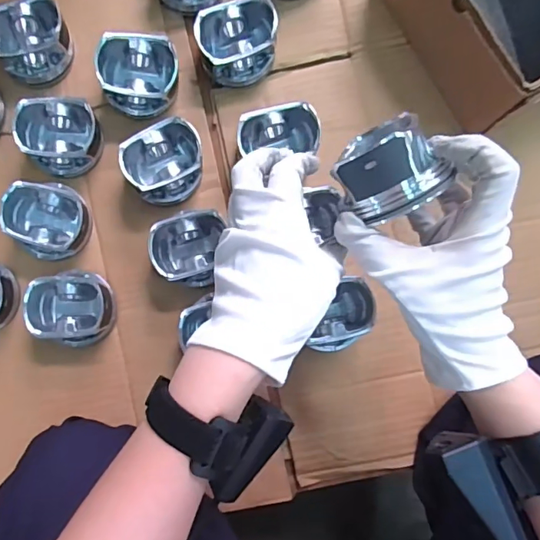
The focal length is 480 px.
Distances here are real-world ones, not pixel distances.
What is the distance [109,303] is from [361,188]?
253 mm

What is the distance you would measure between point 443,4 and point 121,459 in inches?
17.48

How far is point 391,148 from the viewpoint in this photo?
298 millimetres

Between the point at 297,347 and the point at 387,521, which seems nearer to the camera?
the point at 297,347

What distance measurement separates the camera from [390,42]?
51.7 cm

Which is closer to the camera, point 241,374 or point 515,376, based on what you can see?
point 241,374

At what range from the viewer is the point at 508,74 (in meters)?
0.424

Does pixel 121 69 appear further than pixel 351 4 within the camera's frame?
No

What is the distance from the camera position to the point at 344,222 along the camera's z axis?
321mm

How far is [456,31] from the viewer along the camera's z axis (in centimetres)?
44.7

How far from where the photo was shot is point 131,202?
1.541 feet

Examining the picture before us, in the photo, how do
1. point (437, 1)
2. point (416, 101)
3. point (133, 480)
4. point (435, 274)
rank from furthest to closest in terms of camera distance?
point (416, 101) > point (437, 1) > point (435, 274) > point (133, 480)

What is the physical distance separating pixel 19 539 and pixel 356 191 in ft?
1.075

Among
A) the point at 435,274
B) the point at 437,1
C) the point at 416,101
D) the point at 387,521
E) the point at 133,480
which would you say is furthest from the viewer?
the point at 387,521

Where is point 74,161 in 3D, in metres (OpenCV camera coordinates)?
(-0.195, -0.106, 0.458)

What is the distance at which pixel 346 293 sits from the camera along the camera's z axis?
479 mm

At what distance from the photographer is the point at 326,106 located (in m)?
0.507

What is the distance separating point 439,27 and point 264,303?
33.5 centimetres

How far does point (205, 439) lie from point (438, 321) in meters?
0.157

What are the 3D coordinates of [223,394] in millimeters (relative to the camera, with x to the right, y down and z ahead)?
(-28, 72, 266)

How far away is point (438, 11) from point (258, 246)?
301 millimetres

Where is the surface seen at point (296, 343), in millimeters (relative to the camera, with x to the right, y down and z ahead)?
(14, 46, 289)

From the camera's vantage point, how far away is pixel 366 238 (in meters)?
0.318
